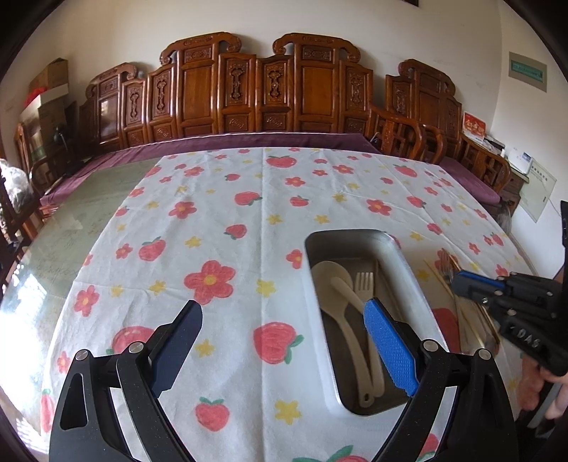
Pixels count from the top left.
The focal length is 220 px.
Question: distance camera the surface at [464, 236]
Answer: Looks like 0.36 m.

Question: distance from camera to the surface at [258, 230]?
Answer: Depth: 0.34 m.

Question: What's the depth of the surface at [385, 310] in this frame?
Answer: I'd estimate 0.10 m.

